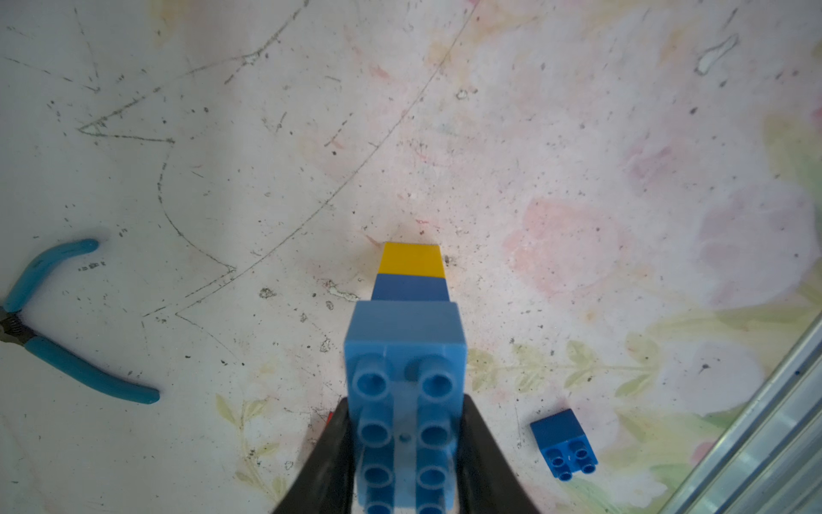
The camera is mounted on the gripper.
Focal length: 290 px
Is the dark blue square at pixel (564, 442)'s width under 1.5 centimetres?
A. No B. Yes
A. No

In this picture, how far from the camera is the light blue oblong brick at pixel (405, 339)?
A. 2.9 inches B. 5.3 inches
A. 2.9 inches

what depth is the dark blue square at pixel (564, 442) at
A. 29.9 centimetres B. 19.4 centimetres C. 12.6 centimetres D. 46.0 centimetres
B. 19.4 centimetres

